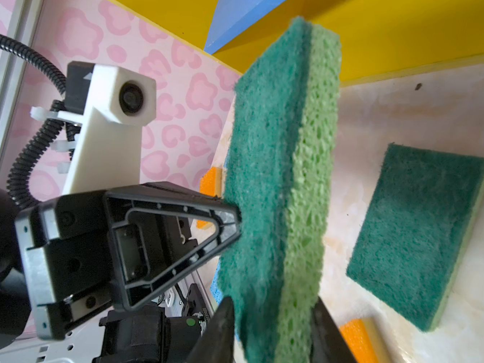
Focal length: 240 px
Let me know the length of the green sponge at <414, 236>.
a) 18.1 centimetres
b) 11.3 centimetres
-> b
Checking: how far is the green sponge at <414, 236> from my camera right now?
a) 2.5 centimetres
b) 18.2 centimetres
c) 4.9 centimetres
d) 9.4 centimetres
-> b
